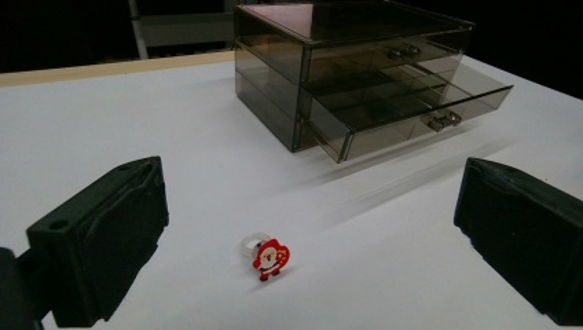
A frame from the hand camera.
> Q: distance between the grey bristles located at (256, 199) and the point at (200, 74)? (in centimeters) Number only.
not found
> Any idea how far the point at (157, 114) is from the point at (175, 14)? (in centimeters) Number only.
127.4
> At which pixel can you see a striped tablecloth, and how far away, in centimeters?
striped tablecloth not visible
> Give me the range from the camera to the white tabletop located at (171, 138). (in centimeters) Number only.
29.2
